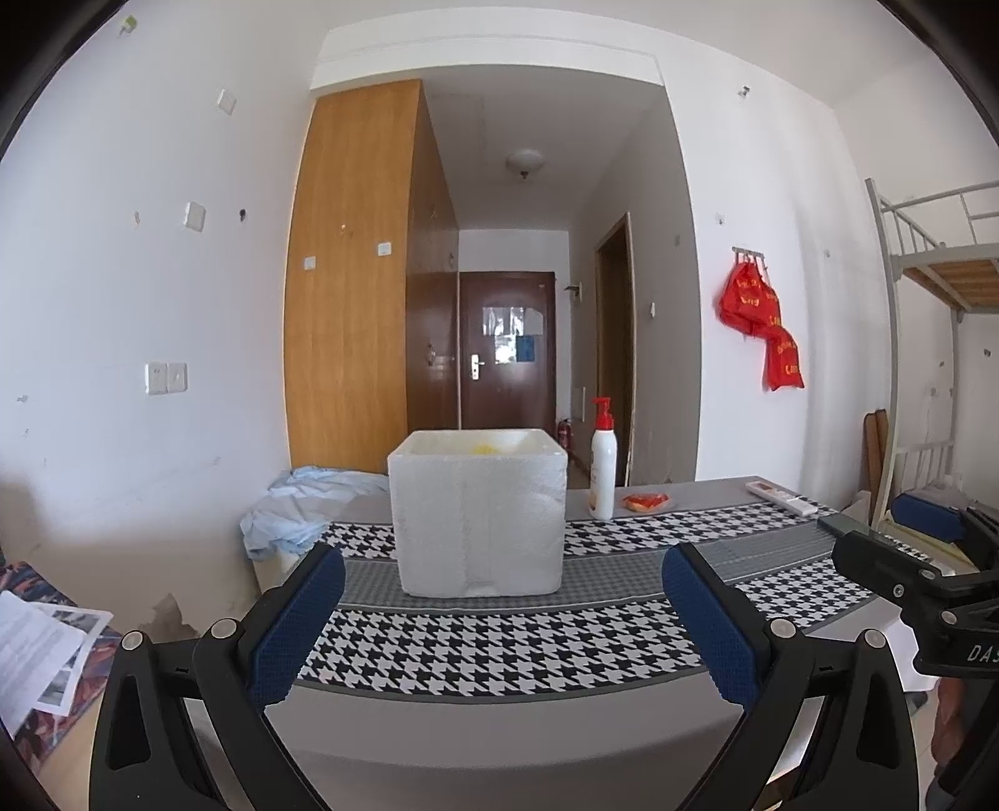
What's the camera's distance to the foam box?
0.371 m

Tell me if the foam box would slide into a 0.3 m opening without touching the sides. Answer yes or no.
yes

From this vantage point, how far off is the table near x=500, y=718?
0.225 m

